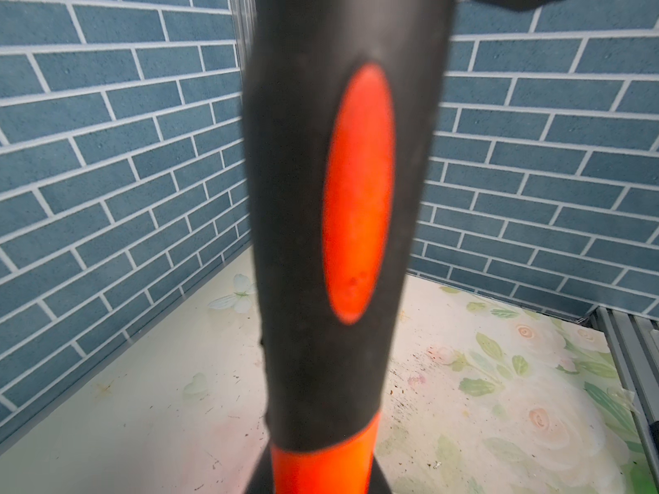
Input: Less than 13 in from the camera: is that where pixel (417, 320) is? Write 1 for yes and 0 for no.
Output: 0
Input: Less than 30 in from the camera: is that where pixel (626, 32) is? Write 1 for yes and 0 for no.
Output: 1
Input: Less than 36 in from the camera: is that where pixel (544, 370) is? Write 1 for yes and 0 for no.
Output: 1
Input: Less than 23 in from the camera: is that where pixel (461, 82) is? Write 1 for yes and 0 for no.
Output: 1
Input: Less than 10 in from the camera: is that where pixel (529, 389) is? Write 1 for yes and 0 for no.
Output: 0
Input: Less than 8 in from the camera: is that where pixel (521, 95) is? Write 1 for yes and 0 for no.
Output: 0
